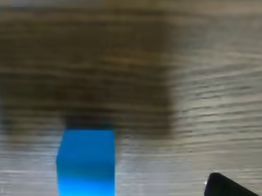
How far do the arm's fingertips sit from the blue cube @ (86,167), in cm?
about 1.0 cm
